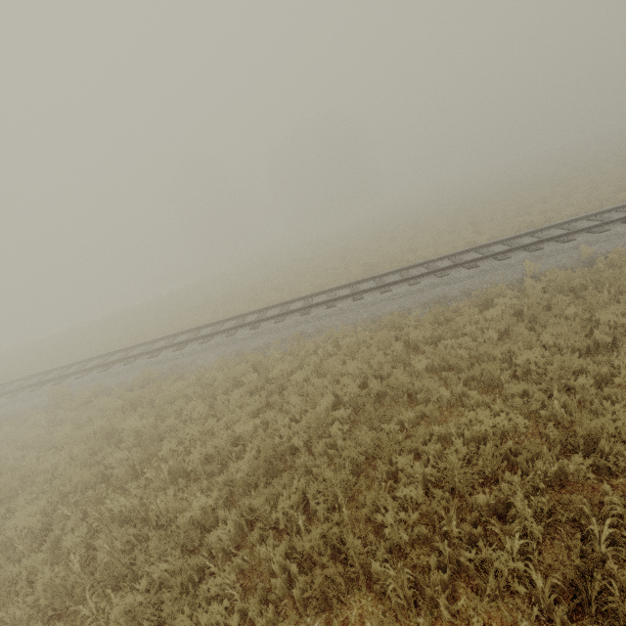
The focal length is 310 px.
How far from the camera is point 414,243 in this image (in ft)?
65.5

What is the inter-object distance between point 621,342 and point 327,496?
6497 millimetres

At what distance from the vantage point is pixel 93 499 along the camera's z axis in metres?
6.61

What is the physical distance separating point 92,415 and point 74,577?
590cm

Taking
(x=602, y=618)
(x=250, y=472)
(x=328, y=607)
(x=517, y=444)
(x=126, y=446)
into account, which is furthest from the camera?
(x=126, y=446)

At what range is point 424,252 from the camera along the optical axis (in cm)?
1589

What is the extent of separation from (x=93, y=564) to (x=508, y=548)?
20.5 ft

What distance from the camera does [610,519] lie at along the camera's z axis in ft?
10.6

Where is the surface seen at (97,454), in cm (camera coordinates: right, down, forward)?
(-596, 391, 865)

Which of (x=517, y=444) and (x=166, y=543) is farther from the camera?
(x=517, y=444)

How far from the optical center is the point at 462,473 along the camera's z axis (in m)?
4.56

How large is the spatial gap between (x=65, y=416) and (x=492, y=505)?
535 inches

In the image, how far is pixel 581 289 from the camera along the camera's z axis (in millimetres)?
8633

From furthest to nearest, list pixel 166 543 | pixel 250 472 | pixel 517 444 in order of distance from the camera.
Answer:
1. pixel 250 472
2. pixel 517 444
3. pixel 166 543

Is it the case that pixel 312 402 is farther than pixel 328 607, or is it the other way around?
pixel 312 402

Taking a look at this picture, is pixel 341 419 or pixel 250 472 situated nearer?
pixel 250 472

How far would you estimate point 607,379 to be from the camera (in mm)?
5691

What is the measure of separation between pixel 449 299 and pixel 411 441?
6.00 m

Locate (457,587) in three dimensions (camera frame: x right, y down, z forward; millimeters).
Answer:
(1695, 3224, 3678)

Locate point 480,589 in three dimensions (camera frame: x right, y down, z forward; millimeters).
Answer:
(1861, 3066, 3473)

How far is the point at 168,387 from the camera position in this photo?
35.0 ft
